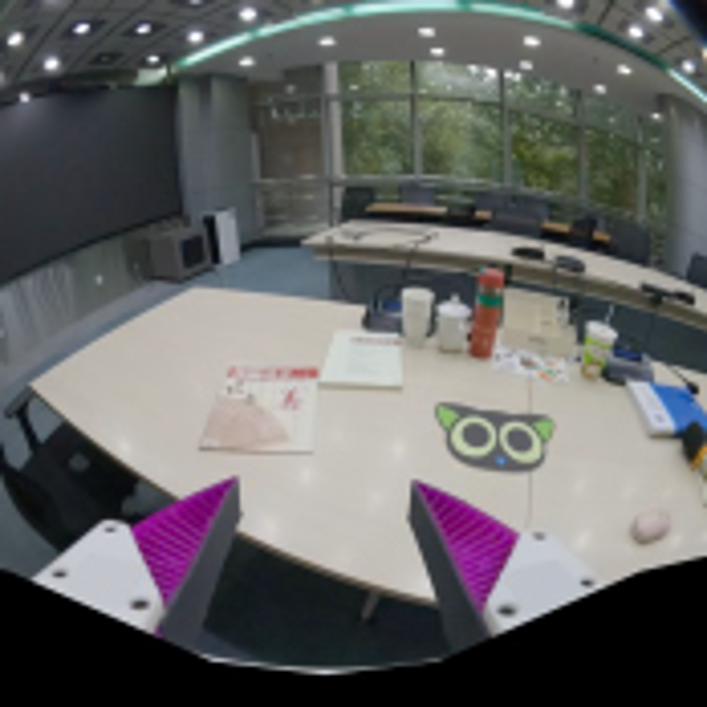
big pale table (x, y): 318,448
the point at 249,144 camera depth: 472 cm
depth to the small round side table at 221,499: Not in the image
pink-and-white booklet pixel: 266,404
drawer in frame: Nope
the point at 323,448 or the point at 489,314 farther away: The point at 489,314
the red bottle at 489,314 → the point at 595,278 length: 131 cm
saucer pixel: Can't see any saucer
